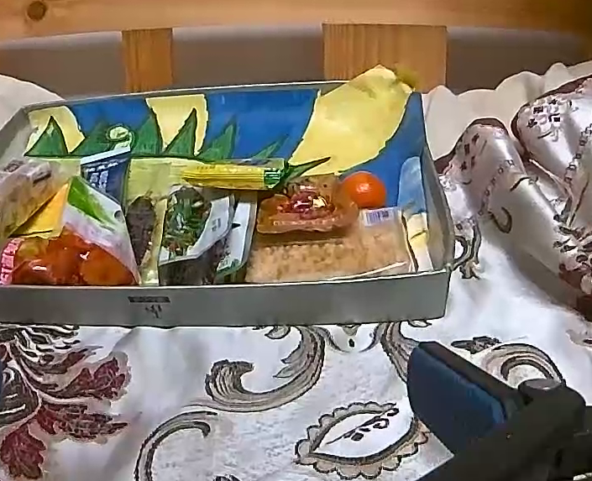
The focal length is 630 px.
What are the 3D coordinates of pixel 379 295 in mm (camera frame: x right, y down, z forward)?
(45, 29, 337)

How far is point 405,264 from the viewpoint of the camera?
1.153ft

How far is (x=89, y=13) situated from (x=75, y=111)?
0.10m

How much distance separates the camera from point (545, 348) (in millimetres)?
277

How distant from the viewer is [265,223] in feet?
1.25

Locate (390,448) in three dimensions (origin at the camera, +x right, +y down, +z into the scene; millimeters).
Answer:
(42, 89, 257)

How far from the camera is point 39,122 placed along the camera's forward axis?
21.51 inches

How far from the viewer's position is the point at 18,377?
30.6cm

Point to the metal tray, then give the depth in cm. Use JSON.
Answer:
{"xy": [173, 304], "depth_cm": 34.4}

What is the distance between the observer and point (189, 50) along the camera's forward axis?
1.876 ft

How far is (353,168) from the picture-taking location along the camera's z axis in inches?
18.91

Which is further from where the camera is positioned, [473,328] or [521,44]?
[521,44]

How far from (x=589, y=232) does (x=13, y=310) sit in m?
0.35

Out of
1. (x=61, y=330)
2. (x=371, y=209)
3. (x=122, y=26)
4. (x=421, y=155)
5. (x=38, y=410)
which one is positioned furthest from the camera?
(x=122, y=26)

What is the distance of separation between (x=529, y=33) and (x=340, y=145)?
0.803ft

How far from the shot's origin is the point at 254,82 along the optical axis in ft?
1.93

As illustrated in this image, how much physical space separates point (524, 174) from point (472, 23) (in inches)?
9.76

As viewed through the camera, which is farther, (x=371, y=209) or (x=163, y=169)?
(x=163, y=169)
